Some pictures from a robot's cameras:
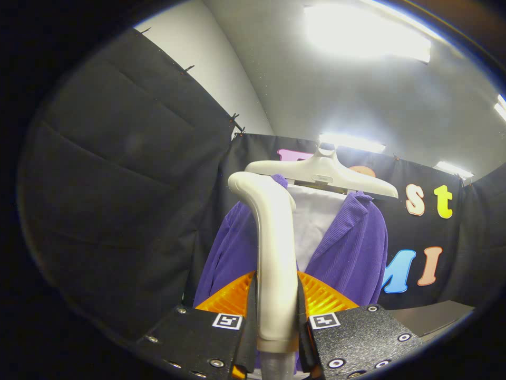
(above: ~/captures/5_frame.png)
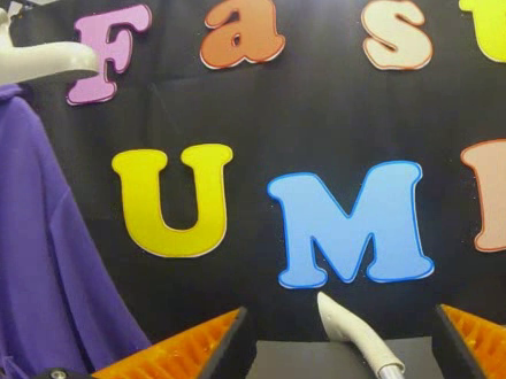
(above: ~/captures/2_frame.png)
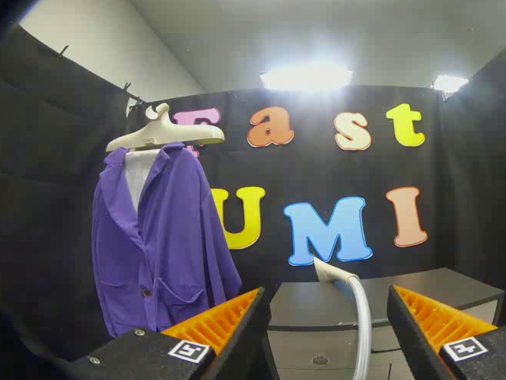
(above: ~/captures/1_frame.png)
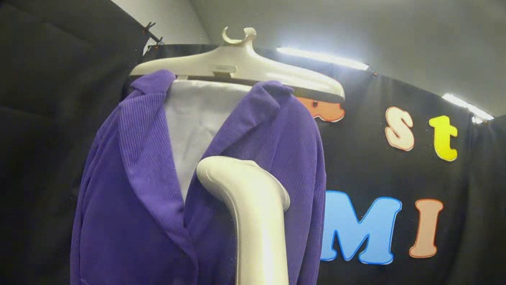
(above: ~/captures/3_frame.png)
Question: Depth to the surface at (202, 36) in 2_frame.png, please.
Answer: 92.9 cm

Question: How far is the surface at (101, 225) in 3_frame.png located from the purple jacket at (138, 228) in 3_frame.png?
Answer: 6.7 cm

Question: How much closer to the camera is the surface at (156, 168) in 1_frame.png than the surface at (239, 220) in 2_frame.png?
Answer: 31.1 cm

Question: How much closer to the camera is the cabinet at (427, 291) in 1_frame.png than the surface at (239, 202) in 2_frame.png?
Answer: 45.7 cm

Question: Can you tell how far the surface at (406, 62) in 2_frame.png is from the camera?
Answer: 80.5 cm

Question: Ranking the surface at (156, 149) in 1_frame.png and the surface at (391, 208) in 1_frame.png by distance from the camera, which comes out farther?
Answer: the surface at (391, 208) in 1_frame.png

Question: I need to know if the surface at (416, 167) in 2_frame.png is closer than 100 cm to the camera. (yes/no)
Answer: yes

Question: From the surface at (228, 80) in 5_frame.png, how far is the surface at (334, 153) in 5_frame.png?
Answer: 194.6 cm

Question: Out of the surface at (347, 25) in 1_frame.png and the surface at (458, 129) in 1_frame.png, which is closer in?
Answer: the surface at (458, 129) in 1_frame.png

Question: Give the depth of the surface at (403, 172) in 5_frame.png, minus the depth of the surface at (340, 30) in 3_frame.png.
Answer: -170.8 cm

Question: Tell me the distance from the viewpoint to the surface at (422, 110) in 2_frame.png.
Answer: 79.1 cm

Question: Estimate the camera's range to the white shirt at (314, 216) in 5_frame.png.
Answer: 31.9 cm

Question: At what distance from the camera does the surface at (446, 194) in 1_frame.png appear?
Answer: 87.8 cm

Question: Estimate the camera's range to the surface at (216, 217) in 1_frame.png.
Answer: 56.4 cm

